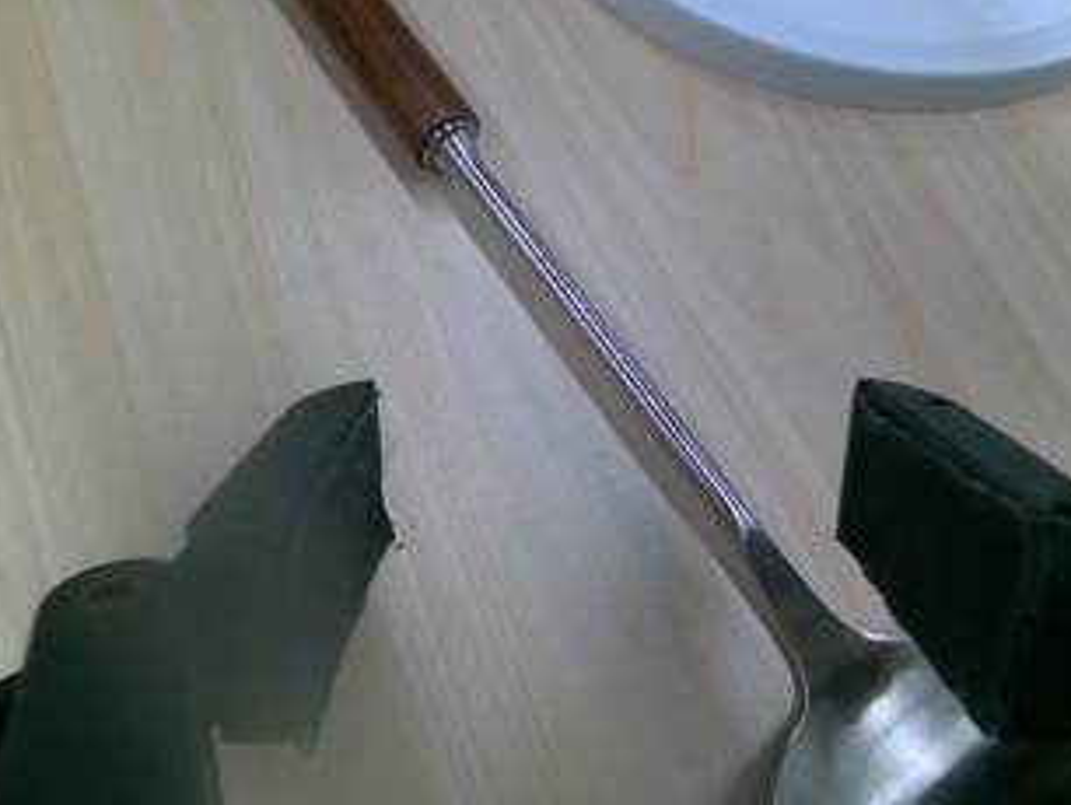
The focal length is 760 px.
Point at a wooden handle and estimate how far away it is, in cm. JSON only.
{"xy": [407, 89], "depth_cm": 17.0}
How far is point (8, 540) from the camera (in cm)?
14.1
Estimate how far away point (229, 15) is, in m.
0.19
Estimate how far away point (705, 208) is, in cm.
17.5
